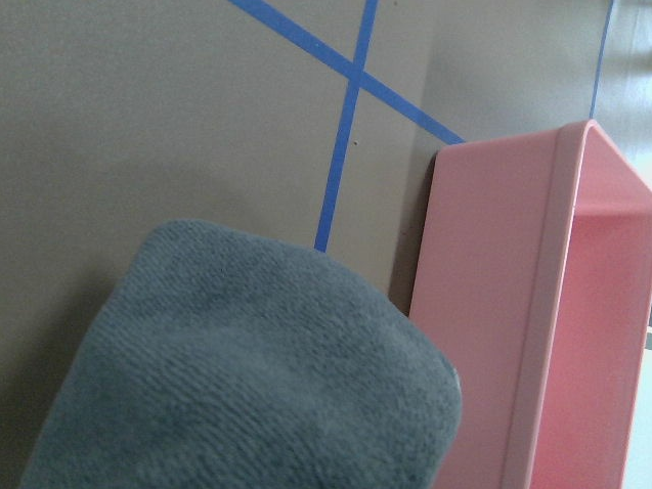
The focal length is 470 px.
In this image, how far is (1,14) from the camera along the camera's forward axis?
0.16 m

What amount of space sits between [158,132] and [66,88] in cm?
3.7

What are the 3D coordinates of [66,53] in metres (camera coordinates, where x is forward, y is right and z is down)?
(0.173, -0.096, -0.070)

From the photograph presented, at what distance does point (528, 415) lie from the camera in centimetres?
26.1

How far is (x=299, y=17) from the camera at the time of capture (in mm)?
246

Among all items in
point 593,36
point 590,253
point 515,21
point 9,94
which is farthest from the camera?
point 593,36

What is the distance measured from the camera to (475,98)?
1.234 ft

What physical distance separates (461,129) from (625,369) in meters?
0.28

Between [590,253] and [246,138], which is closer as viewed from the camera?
[246,138]

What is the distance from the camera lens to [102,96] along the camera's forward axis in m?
0.18

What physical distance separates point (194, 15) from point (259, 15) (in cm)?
3.5

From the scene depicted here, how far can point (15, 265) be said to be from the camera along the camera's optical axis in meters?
0.17

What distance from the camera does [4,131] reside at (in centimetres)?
16.3

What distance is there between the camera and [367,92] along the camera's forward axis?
0.947 ft

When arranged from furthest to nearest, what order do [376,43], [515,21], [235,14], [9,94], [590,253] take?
1. [590,253]
2. [515,21]
3. [376,43]
4. [235,14]
5. [9,94]

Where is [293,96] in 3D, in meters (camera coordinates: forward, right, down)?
(0.249, -0.017, -0.078)

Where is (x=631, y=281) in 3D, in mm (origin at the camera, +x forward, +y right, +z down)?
(447, 289, 35)

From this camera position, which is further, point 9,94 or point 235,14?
point 235,14

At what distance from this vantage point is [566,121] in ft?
1.69

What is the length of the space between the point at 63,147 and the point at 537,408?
26.1 cm

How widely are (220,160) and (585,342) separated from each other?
1.355ft

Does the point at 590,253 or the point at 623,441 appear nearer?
the point at 623,441

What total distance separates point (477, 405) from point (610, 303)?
25.6 cm
